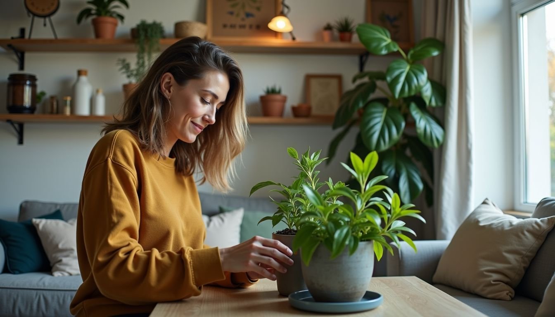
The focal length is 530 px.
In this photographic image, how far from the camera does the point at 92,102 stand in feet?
12.1

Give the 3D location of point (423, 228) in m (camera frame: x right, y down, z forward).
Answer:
(1.03, 0.49, 3.71)

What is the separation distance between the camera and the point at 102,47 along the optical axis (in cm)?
367

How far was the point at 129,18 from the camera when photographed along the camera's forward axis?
3.81 m

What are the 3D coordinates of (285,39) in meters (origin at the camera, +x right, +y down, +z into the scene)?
(0.06, -0.87, 3.84)

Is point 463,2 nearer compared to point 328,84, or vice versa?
point 463,2

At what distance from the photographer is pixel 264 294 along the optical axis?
1264 mm

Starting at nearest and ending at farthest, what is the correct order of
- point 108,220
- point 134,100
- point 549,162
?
point 108,220 < point 134,100 < point 549,162

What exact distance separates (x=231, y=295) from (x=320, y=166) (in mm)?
2697

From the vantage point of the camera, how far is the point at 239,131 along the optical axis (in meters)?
1.82

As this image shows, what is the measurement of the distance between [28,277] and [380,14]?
2910 mm

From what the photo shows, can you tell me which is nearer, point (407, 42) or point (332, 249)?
point (332, 249)

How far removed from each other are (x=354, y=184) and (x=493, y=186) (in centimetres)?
92

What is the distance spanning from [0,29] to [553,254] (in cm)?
376

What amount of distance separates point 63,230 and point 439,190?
2.24 metres

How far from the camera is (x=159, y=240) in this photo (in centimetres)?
139

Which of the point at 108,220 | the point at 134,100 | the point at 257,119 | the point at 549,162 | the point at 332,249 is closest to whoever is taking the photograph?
the point at 332,249

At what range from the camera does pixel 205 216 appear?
3271mm

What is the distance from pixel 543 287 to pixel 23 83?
3.32 metres

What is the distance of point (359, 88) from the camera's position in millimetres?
3371

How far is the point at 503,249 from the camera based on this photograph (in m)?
2.14

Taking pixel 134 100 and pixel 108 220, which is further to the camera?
pixel 134 100

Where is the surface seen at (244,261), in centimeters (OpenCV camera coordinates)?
(-7, 23, 116)
